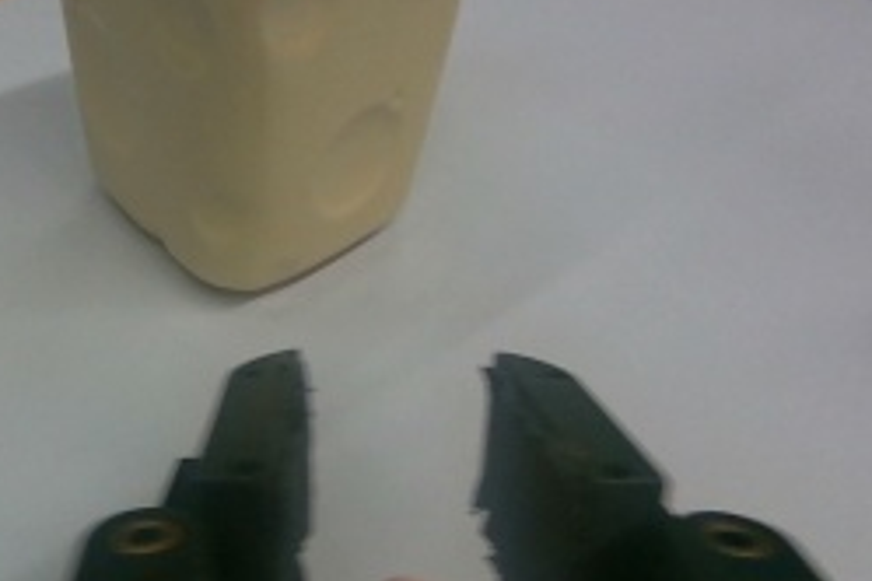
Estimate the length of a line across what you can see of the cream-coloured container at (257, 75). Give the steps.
True size ≈ 9.6 cm
Opposite edges: (85, 131), (421, 131)
Size in the image = 421 - 85 = 336 px
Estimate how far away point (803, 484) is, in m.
0.21
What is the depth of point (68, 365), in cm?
20.6
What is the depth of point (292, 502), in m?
0.09
